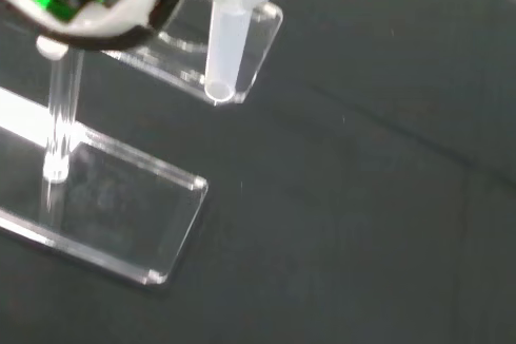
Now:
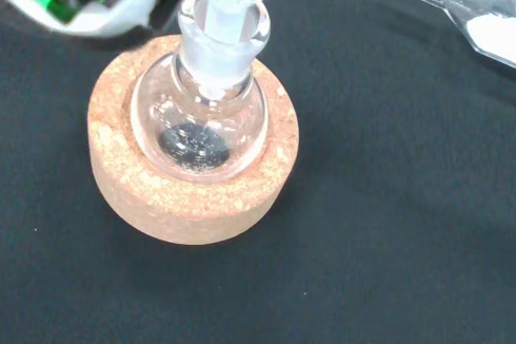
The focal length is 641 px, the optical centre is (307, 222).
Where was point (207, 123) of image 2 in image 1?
out of view
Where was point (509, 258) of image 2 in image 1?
out of view
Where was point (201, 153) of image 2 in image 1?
out of view
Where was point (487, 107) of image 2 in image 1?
out of view
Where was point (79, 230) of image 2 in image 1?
out of view
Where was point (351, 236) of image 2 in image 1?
out of view
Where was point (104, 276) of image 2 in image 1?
out of view
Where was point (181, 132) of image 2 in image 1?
out of view
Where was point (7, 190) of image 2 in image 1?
out of view
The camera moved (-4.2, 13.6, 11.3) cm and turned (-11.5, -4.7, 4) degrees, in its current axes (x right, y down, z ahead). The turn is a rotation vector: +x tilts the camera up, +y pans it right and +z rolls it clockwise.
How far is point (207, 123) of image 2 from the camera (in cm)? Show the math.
Match in image 1: out of view, so can't triangulate
Estimated depth ≈ 22.5 cm
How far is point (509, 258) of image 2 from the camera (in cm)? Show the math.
Match in image 1: out of view, so can't triangulate
Estimated depth ≈ 29.2 cm
